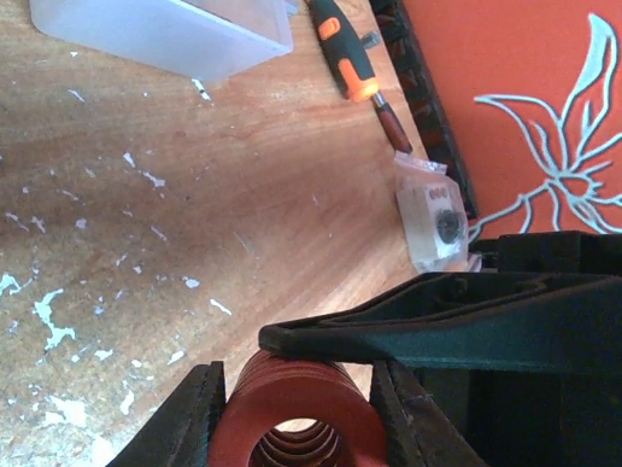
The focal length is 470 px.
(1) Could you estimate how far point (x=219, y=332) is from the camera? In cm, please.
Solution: 29.7cm or so.
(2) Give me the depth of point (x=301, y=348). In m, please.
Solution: Its depth is about 0.092m.
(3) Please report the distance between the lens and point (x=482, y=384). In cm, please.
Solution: Around 14.3cm.
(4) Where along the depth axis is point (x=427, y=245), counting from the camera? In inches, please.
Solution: Close to 20.6in.
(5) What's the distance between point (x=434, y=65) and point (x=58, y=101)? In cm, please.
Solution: Looks like 57.9cm.
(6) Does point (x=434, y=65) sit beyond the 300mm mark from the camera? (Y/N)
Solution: Y
